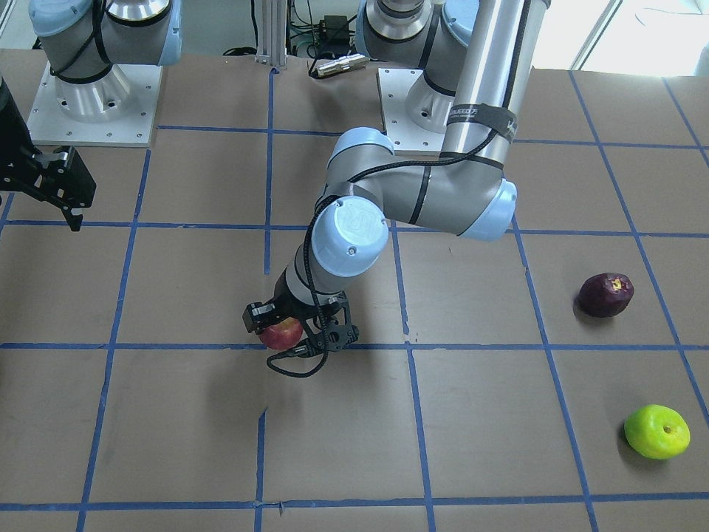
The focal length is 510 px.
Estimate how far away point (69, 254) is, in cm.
91.6
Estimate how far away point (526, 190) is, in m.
1.041
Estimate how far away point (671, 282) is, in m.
0.946
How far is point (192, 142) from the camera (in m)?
1.061
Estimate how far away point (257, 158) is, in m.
1.046
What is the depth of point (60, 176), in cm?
46.9
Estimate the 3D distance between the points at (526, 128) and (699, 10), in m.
2.384
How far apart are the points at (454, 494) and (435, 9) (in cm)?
83.1
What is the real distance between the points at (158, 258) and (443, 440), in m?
0.573
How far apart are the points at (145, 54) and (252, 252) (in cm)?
41.0
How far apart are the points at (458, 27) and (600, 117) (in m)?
0.473
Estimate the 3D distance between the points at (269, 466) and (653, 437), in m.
0.558
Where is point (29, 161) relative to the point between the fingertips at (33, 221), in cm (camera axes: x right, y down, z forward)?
4.3, -4.5, -8.8
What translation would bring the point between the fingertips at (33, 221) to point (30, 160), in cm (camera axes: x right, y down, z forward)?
4.4, -4.6, -8.8
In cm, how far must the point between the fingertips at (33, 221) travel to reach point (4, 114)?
16.0
